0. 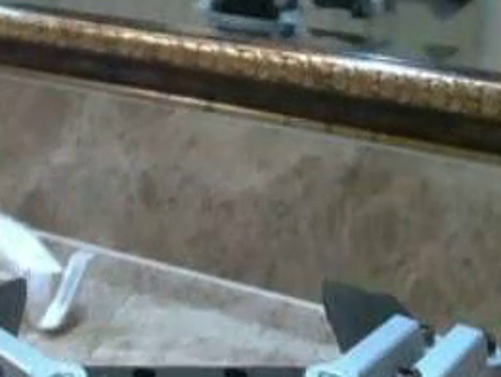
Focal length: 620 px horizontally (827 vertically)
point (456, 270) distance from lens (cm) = 59
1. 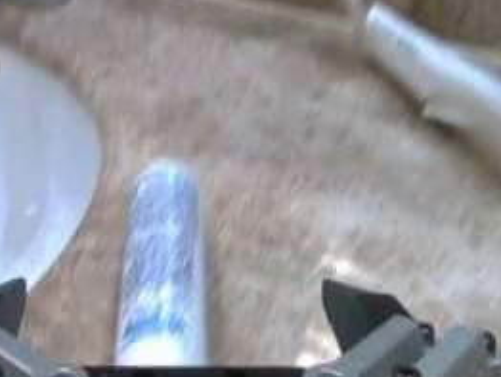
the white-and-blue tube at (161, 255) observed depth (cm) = 27
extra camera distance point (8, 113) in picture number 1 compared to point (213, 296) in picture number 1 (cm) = 22
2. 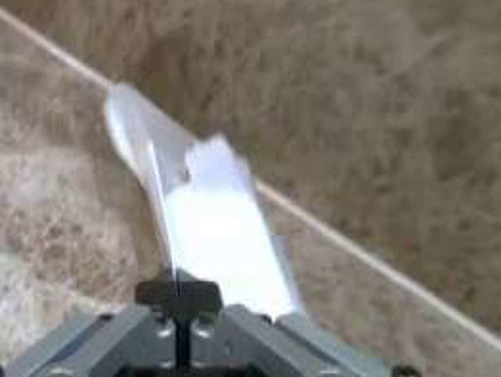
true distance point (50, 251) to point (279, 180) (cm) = 11
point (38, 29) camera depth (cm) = 32
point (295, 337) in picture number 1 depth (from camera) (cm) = 30
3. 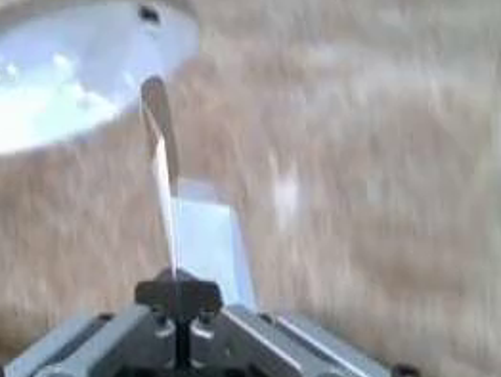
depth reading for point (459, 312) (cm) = 34
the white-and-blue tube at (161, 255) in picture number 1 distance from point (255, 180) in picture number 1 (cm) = 12
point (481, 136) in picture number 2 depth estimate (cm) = 25
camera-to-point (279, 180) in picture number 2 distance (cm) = 30
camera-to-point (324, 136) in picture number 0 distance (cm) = 58
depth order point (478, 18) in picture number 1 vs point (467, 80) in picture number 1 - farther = point (478, 18) in picture number 1
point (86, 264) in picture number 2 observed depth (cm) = 24
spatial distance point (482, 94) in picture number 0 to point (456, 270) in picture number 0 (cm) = 12
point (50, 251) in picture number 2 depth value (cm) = 24
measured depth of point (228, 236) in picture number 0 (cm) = 61
